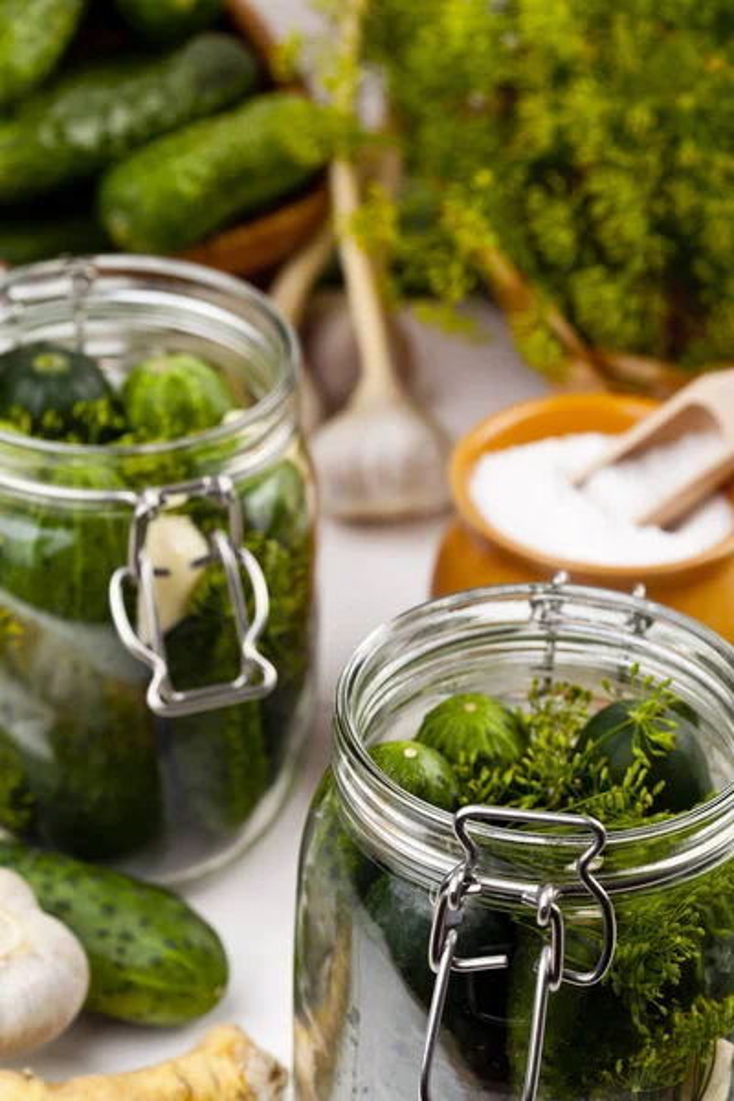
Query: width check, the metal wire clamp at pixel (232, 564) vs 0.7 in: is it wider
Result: Yep.
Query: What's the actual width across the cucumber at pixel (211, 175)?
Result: About 1.5 in.
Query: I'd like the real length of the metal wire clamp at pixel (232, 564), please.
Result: About 2.6 in.
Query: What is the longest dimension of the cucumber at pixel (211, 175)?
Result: About 3.6 in.
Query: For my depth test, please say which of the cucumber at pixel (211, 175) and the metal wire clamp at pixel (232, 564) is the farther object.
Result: The cucumber.
